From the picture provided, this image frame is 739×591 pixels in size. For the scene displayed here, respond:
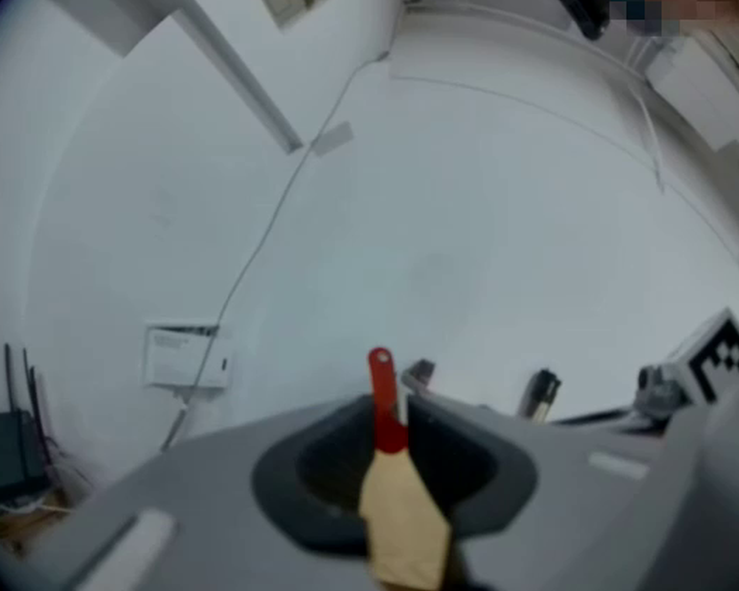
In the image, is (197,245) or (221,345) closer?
(197,245)

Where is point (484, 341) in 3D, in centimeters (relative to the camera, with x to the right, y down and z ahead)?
(37.8, 15.3, 63.2)

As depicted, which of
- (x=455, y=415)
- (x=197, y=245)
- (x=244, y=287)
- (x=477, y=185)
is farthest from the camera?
(x=244, y=287)

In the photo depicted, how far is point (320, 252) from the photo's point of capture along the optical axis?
31.13 inches

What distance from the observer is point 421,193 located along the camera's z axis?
0.73 metres

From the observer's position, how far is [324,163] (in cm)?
83.5

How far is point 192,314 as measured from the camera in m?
0.59

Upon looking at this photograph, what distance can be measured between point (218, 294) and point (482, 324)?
0.91 metres

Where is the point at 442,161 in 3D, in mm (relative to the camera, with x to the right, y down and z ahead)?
(281, -533, 720)

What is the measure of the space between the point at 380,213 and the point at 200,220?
23.51 inches

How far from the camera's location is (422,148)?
74.4 centimetres

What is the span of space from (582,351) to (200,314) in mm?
1340

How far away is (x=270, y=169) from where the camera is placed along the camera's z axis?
698 mm

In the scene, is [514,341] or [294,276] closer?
[514,341]

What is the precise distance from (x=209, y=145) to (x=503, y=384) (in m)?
1.17

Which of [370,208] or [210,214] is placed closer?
[210,214]

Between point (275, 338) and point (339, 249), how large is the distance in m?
0.43

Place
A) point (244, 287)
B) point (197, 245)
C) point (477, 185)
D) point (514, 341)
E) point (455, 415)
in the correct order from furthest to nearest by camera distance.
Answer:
point (244, 287) > point (477, 185) > point (514, 341) > point (197, 245) > point (455, 415)

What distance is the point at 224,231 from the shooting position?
0.62 m

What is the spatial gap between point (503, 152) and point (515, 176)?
124 mm

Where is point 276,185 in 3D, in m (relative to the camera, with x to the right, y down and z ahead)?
(-0.372, -0.432, 0.752)

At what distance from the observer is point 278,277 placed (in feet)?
2.70

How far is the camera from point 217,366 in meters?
0.64
